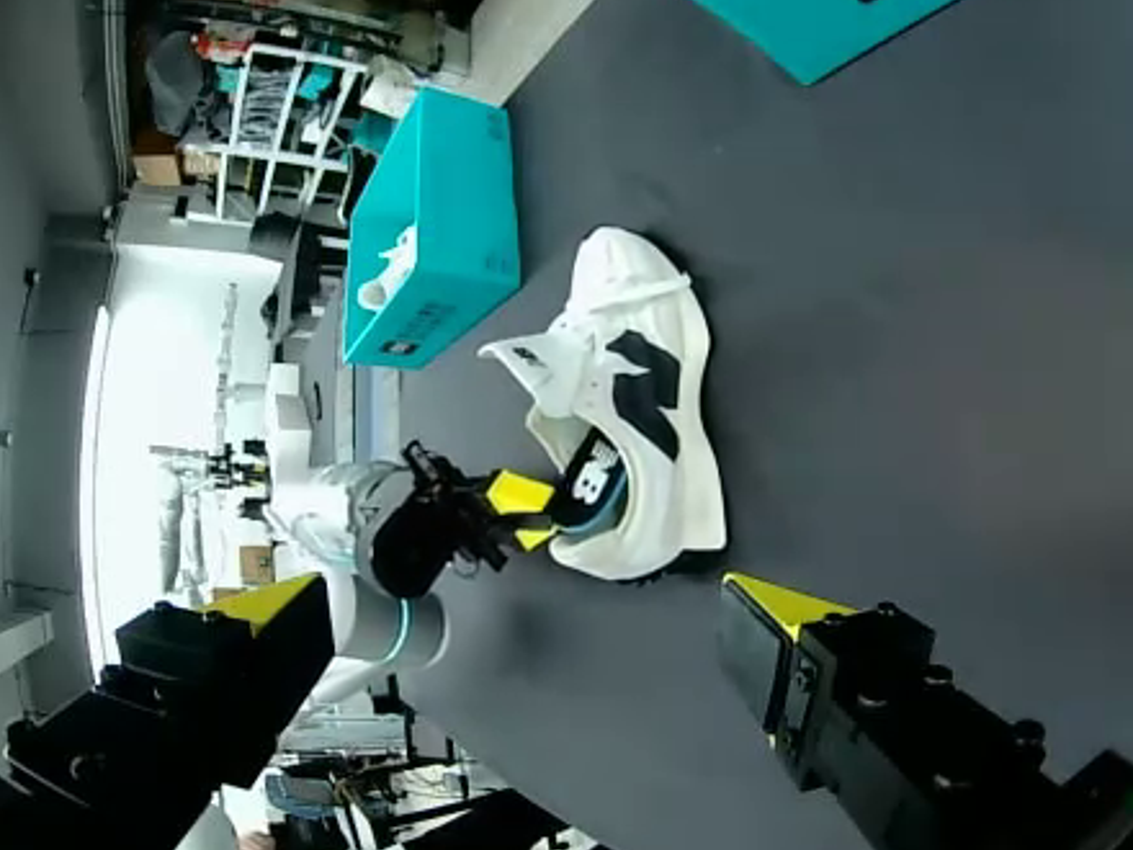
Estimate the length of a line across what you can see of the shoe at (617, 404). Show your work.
Actual size: about 13.4 cm
Opposite edges: (535, 433), (702, 374)
Apparent size = sqrt((702 - 535)^2 + (433 - 374)^2) = 177 px
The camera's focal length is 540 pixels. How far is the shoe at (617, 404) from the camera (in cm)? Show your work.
Depth = focal length * actual size / apparent size = 540 * 13.4 / 177 = 40.9 cm
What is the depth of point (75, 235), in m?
3.77
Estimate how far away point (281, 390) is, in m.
2.40
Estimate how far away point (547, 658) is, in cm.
55.4
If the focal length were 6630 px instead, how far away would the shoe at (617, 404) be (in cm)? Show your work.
Depth = focal length * actual size / apparent size = 6630 * 13.4 / 177 = 501.9 cm
